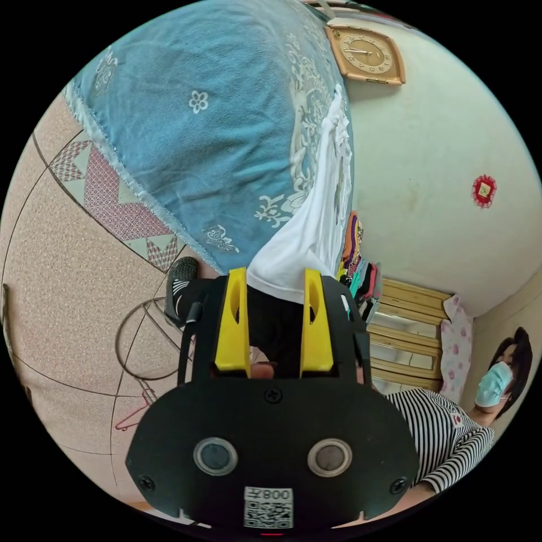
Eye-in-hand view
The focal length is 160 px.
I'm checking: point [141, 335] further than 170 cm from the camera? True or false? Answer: False
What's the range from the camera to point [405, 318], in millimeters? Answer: Maybe 2089 mm.
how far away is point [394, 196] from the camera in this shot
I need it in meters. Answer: It's roughly 1.186 m from the lens.
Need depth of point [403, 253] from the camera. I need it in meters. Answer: Depth: 1.754 m.
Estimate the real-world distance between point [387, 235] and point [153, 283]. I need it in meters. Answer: Around 2.408 m, point to point.
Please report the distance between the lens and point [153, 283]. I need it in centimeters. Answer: It's roughly 81.6 cm from the lens.
